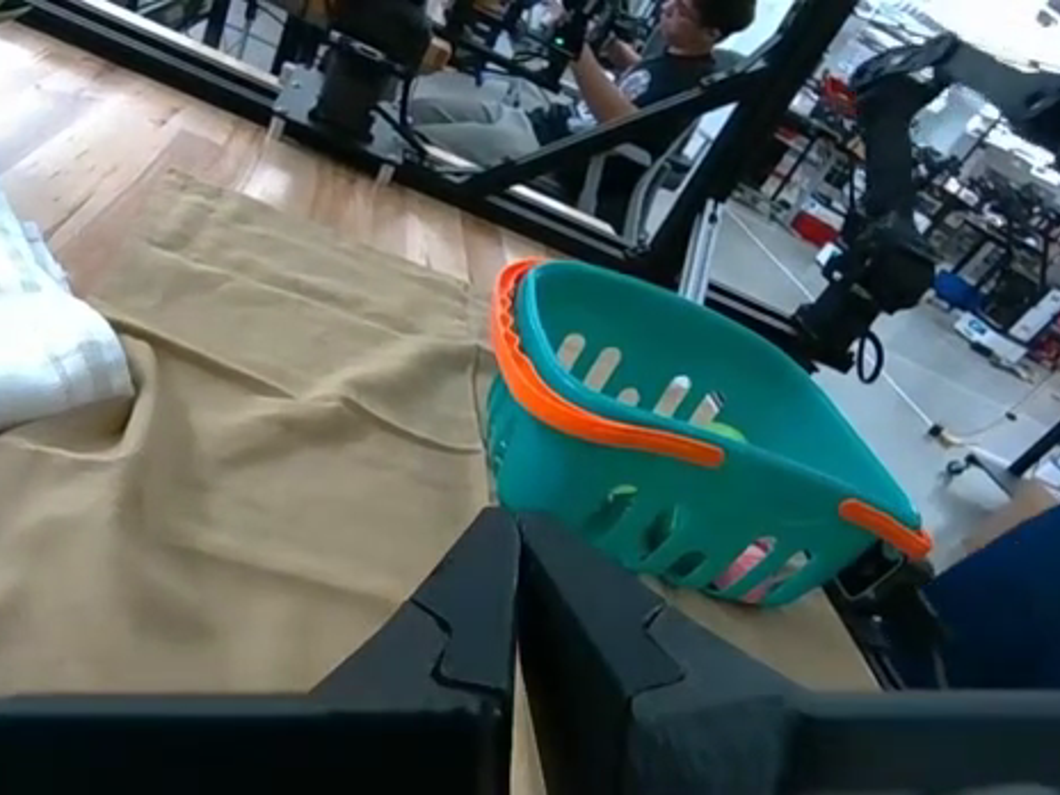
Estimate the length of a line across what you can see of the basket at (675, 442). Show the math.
True size ≈ 20.1 cm
Edges: (496, 353), (870, 540)
Size in pixels = sqrt((870 - 496)^2 + (540 - 353)^2) = 418 px
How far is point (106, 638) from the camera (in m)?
0.232
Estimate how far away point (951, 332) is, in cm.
523.7
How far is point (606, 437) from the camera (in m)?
0.304
